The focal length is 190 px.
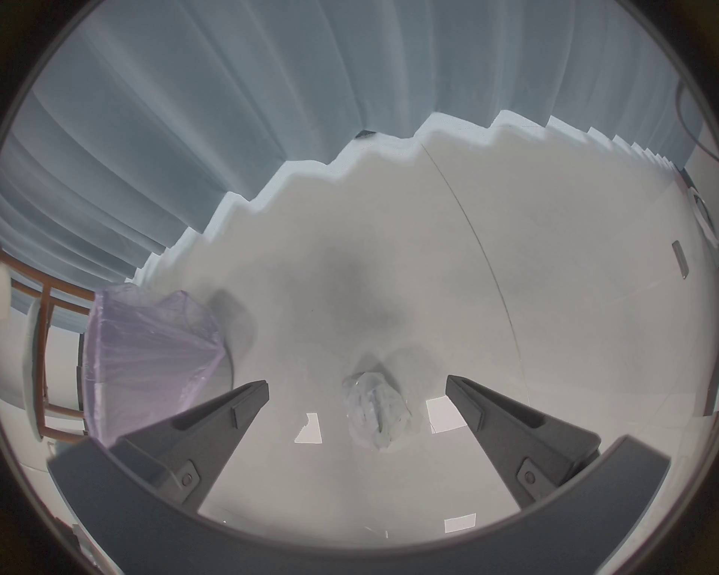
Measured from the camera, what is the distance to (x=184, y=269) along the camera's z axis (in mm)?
445

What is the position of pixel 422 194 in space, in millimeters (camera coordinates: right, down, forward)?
(114, -170, 319)

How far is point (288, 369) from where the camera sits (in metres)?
0.292

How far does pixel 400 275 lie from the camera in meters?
0.290

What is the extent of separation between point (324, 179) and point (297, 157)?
103 millimetres

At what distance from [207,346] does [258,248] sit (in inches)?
9.19

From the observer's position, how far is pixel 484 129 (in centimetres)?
32.7

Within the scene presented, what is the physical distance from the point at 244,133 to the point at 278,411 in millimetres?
548

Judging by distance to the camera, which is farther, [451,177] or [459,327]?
[451,177]

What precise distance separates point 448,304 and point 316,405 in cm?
24.6

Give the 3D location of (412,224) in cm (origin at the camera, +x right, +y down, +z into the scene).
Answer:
(8.8, -10.7, 30.8)

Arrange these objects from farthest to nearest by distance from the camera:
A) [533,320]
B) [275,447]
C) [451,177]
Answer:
[451,177]
[275,447]
[533,320]

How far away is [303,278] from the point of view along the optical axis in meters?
0.336

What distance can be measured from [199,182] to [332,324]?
0.515 metres

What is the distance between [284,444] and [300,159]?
0.591 m

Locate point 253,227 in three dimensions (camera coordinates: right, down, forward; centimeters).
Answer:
(-25.1, -14.6, 41.2)

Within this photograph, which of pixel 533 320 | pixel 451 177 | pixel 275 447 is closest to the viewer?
pixel 533 320

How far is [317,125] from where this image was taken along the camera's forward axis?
0.294 m

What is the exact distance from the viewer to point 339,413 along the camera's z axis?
249 millimetres

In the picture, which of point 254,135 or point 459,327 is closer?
point 459,327

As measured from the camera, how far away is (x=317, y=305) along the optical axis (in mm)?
314

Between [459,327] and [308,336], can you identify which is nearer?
[459,327]

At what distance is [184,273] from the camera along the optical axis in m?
0.441
